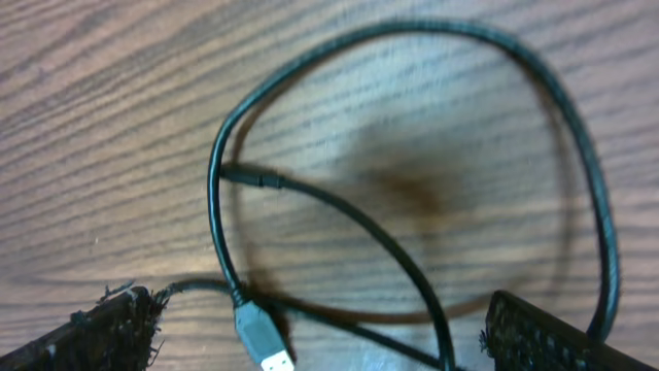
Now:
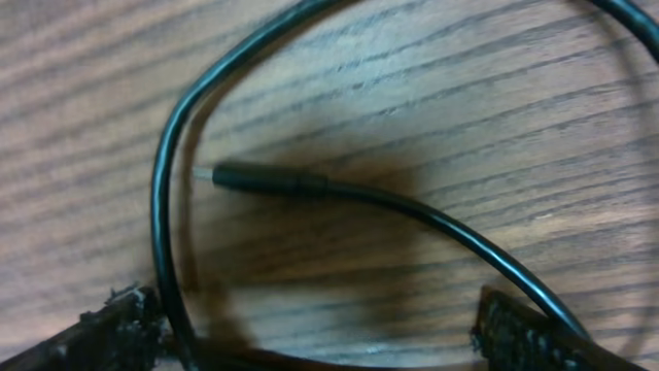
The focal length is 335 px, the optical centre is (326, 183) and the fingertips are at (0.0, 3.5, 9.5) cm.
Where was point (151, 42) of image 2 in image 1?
[212, 81]
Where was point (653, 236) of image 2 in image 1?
[565, 223]
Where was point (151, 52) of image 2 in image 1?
[213, 87]
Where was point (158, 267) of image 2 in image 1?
[212, 231]
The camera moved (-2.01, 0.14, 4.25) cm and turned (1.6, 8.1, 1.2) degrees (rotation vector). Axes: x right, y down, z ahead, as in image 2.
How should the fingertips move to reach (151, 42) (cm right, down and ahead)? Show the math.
Match in image 1: (212, 81)
Lens distortion: small
With the camera's turn undone = (212, 81) rotated by (-1.6, -8.1, -1.2) degrees = (155, 88)
Parallax in y = 88 - 42 = 46 px
Pixels from centre = 88 - 183 = -95 px
Depth = (focal length * move down - pixels from centre * move ahead) / parallax = (335 * 0.14 - (-95) * 4.25) / 46 = (46.9 - (-403.75)) / 46 = 450.65 / 46 = 9.8 cm
Right of the camera = (x - centre x) * depth / focal length = (151 - 326) * 9.8 / 335 = -5.1 cm
Down from the camera = (y - centre y) * depth / focal length = (42 - 183) * 9.8 / 335 = -4.1 cm
From the fingertips = (right, down, depth) - fingertips = (-5.1, -4.1, 9.8) - (0.0, 3.5, 9.5) = (-5.1, -7.6, 0.3) cm
Between the fingers? no
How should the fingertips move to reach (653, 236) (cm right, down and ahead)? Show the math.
Match in image 1: (565, 223)
Lens distortion: small
With the camera's turn undone = (565, 223) rotated by (-1.6, -8.1, -1.2) degrees = (501, 225)
Parallax in x = 501 - 653 = -152 px
Pixels from centre = 501 - 326 = 175 px
Depth = (focal length * move right - pixels from centre * move ahead) / parallax = (335 * (-2.01) - 175 * 4.25) / (-152) = (-673.35 - 743.75) / (-152) = -1417.1 / (-152) = 9.3 cm
Right of the camera = (x - centre x) * depth / focal length = (653 - 326) * 9.3 / 335 = 9.1 cm
Down from the camera = (y - centre y) * depth / focal length = (236 - 183) * 9.3 / 335 = 1.5 cm
From the fingertips = (right, down, depth) - fingertips = (9.1, 1.5, 9.3) - (0.0, 3.5, 9.5) = (9.1, -2.0, -0.2) cm
Between the fingers? no
